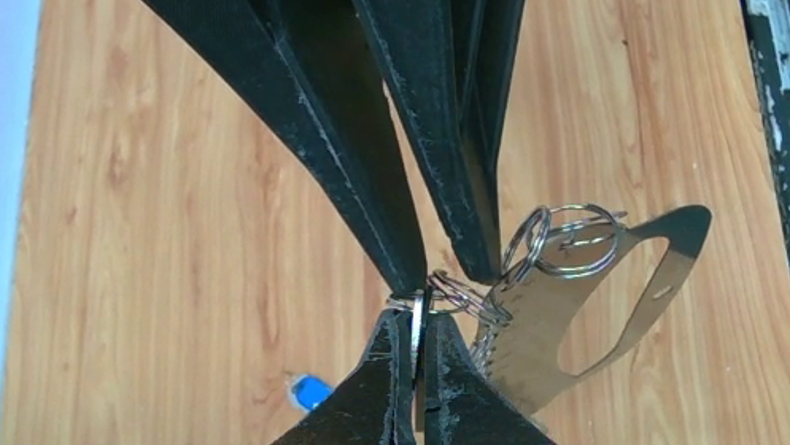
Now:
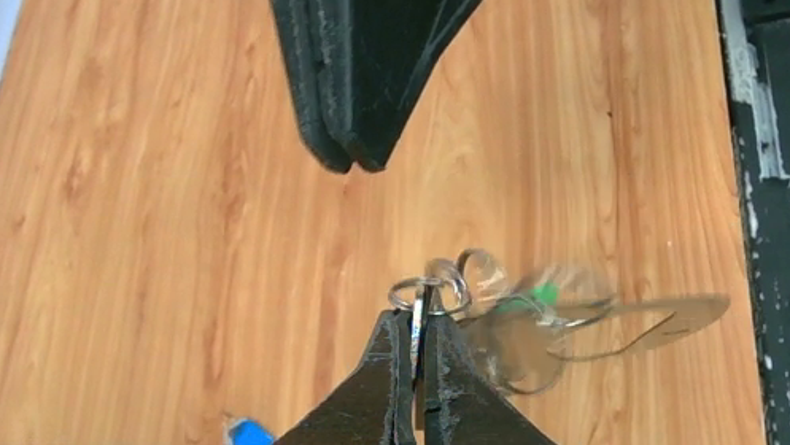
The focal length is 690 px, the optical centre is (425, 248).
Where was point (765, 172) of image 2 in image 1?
[786, 83]
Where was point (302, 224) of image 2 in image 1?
hidden
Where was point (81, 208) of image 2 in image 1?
[127, 194]
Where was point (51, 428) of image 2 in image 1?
[130, 401]
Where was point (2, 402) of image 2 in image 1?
[82, 382]
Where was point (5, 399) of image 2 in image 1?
[84, 379]
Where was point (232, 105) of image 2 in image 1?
hidden
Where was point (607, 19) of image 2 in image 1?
out of view
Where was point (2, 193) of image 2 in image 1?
[51, 187]
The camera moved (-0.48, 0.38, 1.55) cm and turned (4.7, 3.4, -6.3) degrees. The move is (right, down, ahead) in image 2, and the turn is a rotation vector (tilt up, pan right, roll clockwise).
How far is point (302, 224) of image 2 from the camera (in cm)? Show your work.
In image 1: hidden, so can't triangulate
Depth ~ 51.0 cm
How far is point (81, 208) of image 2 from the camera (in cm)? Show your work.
In image 1: (127, 194)
Lens distortion: small
With the camera's turn undone = (127, 194) rotated by (-4.7, -3.4, 6.3) degrees = (84, 215)
Parallax in y = 215 - 208 = 7 px, too small to triangulate
Depth ~ 61.4 cm
